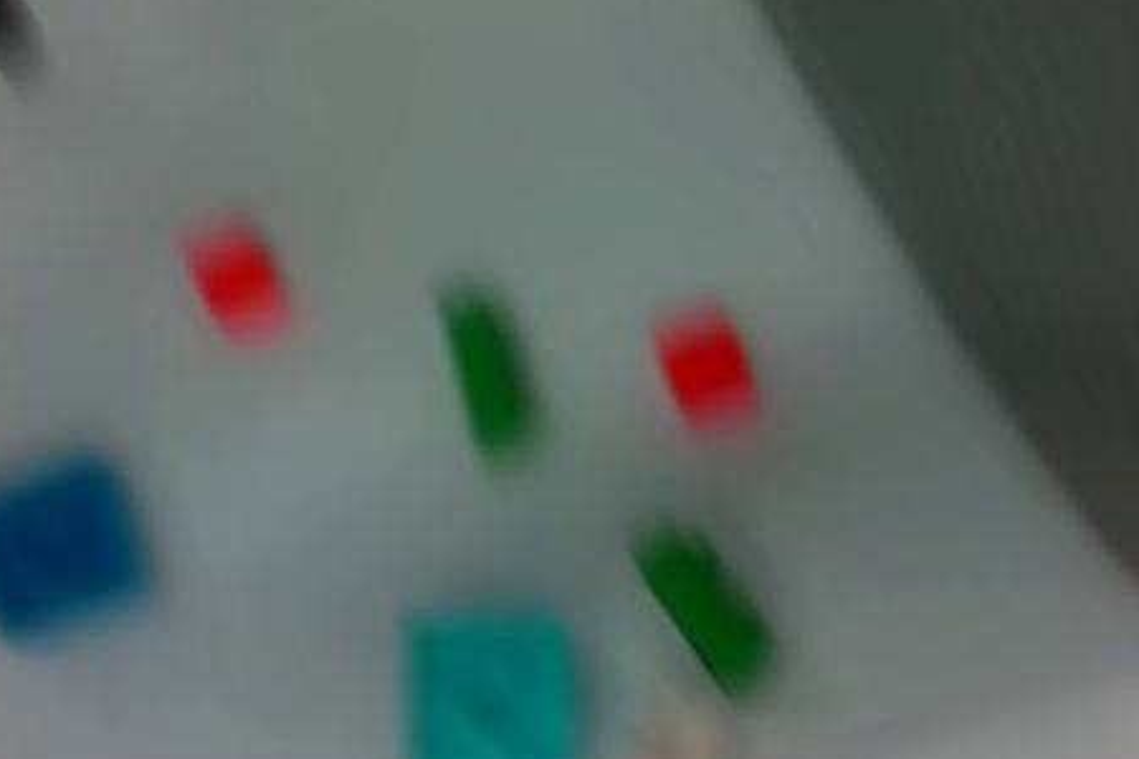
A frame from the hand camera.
Going from the bottom of the image toward the top, which do you get to later: the bright red block seen at (709, 383) or the green block seen at (697, 590)? Answer in JSON.
Answer: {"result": "the bright red block"}
To make space for a caption beside the green block seen at (697, 590), away from the teal block seen at (494, 691), should the image be padded on the right or left edge? Answer in JSON.
Answer: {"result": "right"}
A person stands opposite the camera, facing it. Is 'reach left from the teal block seen at (494, 691)' the right advice for getting the bright red block seen at (709, 383)? Answer in JSON.
Answer: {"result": "yes"}
